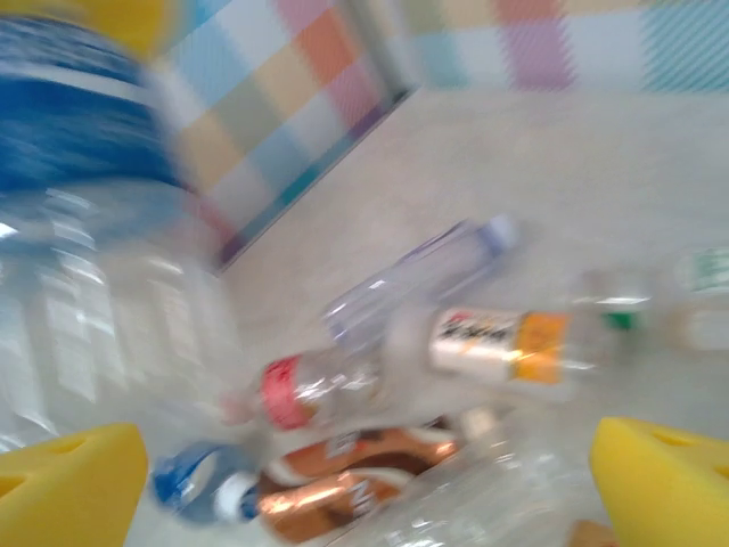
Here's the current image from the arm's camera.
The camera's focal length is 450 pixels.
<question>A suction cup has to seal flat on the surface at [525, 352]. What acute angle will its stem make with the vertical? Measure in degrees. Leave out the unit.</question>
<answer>22</answer>
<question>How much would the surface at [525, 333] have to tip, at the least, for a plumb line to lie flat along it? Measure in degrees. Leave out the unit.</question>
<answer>89</answer>
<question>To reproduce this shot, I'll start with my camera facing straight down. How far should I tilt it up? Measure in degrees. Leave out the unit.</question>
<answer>52</answer>
